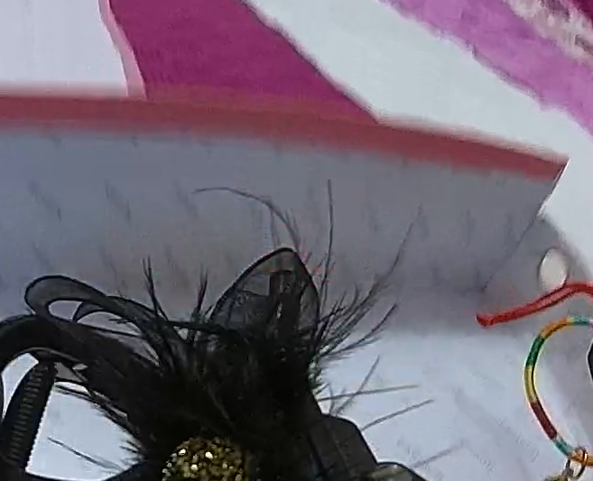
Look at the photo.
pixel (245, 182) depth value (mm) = 204
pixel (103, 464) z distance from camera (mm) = 152
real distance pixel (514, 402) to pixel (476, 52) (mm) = 589
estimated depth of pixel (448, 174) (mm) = 225
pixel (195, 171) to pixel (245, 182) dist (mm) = 20
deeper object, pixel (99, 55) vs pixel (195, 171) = pixel (99, 55)
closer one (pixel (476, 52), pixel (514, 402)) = pixel (514, 402)
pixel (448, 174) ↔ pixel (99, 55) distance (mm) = 315
